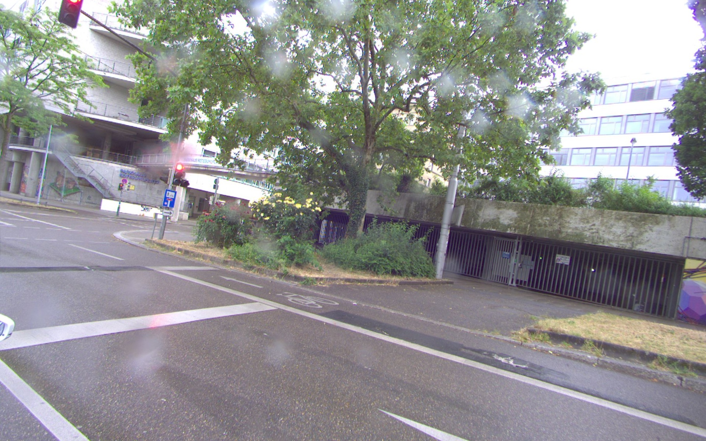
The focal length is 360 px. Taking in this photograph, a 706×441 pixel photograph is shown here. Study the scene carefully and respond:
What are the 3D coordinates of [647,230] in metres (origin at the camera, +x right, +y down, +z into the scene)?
(11.84, 0.00, 14.68)

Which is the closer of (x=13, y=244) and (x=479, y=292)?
(x=13, y=244)

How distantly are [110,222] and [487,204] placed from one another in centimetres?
2395

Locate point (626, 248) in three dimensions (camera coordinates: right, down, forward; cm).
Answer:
(1120, 74, 1493)

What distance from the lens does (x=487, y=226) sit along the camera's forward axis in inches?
734

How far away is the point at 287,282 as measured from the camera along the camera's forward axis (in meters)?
9.40

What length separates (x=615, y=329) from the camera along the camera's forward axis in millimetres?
7939

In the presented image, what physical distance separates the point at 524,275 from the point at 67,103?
38.2 metres

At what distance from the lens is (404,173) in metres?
23.6

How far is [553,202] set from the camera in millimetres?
17113

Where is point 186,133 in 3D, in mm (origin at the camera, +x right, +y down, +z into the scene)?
(-7557, -4189, 16348)

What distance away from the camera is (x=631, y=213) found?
15164 mm

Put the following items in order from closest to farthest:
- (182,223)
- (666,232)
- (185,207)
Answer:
1. (666,232)
2. (182,223)
3. (185,207)

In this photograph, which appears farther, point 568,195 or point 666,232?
point 568,195

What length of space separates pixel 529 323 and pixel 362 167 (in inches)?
389

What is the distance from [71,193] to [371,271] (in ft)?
127

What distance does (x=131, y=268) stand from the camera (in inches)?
329

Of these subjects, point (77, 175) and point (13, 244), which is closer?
point (13, 244)

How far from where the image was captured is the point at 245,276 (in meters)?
9.51

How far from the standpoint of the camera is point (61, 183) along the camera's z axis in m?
37.5

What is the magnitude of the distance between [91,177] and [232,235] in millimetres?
32558

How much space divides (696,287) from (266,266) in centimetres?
1565

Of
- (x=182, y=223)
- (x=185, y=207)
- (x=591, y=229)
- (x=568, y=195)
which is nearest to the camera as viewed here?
(x=591, y=229)
